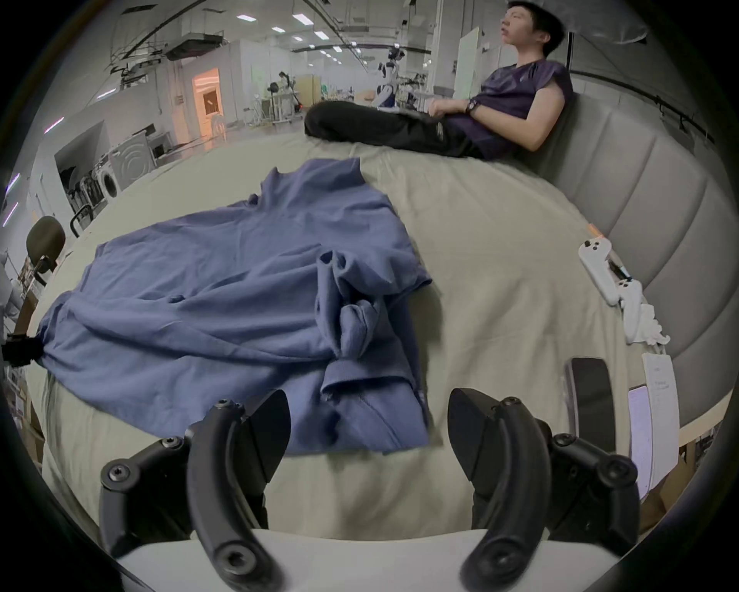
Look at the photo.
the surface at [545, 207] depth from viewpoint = 0.344 m
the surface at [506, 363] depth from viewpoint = 0.149 m
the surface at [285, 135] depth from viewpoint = 0.661 m
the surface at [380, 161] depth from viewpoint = 0.411 m
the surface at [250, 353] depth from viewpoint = 0.140 m
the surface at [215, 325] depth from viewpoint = 0.150 m
